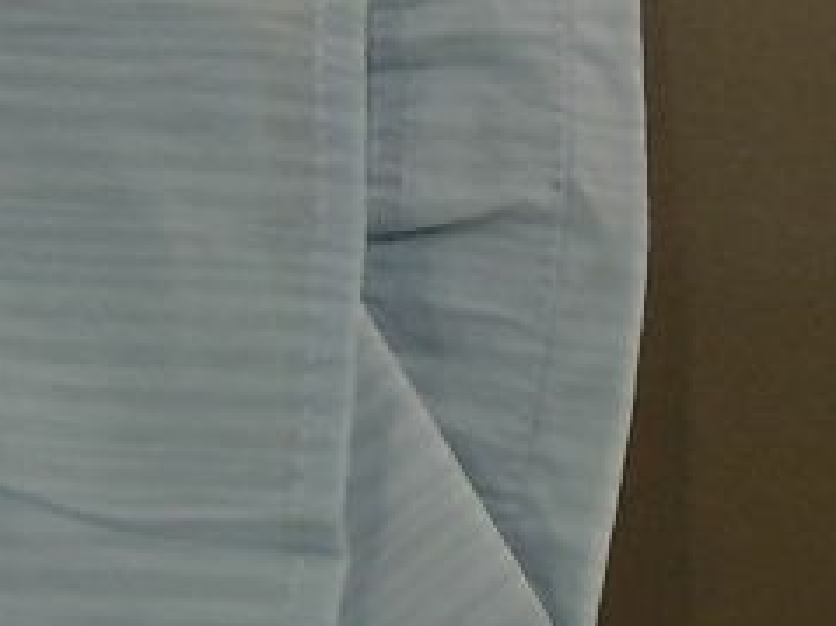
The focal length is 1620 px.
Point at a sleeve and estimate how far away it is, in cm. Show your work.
Pixel: (501, 29)
Edge pixels: (370, 64), (640, 65)
Apparent size = sqrt((640 - 370)^2 + (65 - 64)^2) = 270 px
True size ≈ 4.1 cm
Depth = focal length * true size / apparent size = 1620 * 4.1 / 270 = 24.6 cm
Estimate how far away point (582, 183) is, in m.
0.240
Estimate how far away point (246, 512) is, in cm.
23.6
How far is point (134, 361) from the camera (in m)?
0.241
